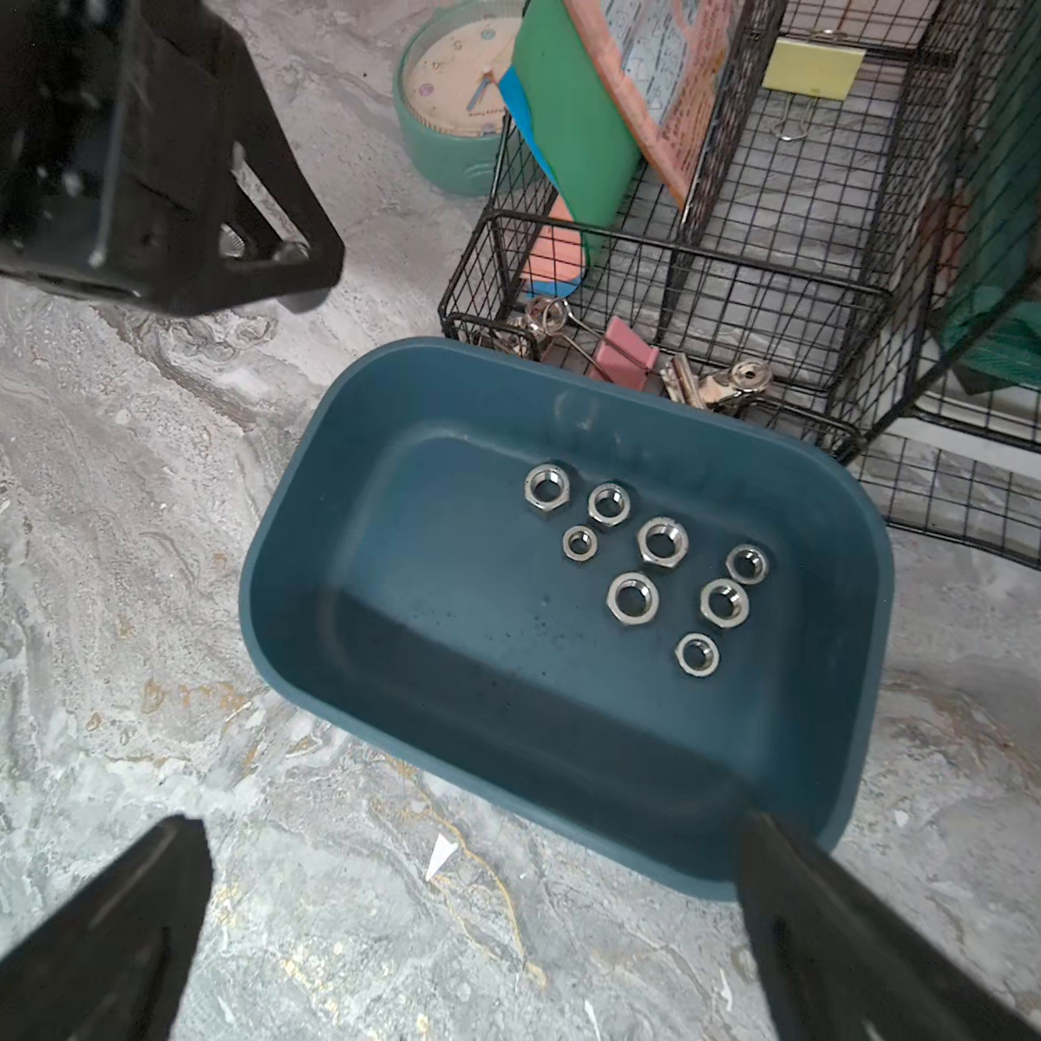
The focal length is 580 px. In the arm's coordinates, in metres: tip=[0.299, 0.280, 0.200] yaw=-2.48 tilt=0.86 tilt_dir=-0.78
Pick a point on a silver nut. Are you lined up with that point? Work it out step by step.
Silver nut: pixel (634, 598)
Where the gripper would land if it went straight down: (533, 804)
Gap right in the image ≈ 0.048 m
Gap up in the image ≈ 0.084 m
Image right, in the arm's axes = (cos(yaw), sin(yaw)) = (cos(-2.48), sin(-2.48)) = (-0.789, -0.614)
Image up, in the arm's axes = (-sin(yaw), cos(yaw)) = (0.614, -0.789)
Move = gap right × image right + gap up × image up = 0.048 × (-0.789, -0.614) + 0.084 × (0.614, -0.789) = (0.014, -0.096) m
Goal = tip + move = (0.299, 0.280) + (0.014, -0.096) = (0.313, 0.184) m
Length of the move = √(0.014² + (-0.096)²) = 0.097 m
Lined up (within 0.02 m)? 0.097 ≥ 0.02, so no
